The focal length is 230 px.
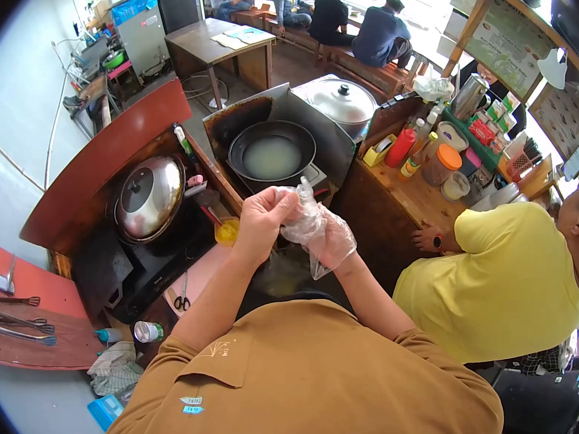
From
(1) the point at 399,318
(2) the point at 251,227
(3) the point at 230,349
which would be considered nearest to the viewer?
(3) the point at 230,349

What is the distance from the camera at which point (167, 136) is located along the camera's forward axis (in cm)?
74.4

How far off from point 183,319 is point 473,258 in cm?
61.4

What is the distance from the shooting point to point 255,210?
1.123ft

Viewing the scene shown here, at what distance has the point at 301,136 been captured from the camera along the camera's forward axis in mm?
838

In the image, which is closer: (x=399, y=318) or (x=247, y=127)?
(x=399, y=318)

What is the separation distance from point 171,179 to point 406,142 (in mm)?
875

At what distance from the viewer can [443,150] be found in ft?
2.507

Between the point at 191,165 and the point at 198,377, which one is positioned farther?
the point at 191,165

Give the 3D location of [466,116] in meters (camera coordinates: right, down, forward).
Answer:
(0.877, -0.514, 0.793)

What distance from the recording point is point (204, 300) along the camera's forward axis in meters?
0.328

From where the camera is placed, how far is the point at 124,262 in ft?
2.114

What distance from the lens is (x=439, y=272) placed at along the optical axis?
1.734 ft

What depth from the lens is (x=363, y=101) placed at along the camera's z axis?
3.046 feet

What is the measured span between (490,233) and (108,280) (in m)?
1.122

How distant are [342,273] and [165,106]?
2.582ft

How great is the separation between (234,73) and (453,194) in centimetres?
261.4

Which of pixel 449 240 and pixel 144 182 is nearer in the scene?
pixel 144 182

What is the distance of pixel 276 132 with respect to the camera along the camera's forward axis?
0.847 meters

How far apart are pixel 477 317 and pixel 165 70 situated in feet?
12.688

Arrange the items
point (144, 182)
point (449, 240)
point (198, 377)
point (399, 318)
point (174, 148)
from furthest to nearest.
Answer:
point (174, 148)
point (449, 240)
point (144, 182)
point (399, 318)
point (198, 377)

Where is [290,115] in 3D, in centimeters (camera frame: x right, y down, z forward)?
(0.2, -42.7, 88.8)

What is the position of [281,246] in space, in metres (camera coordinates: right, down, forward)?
(-0.044, 0.153, 1.179)
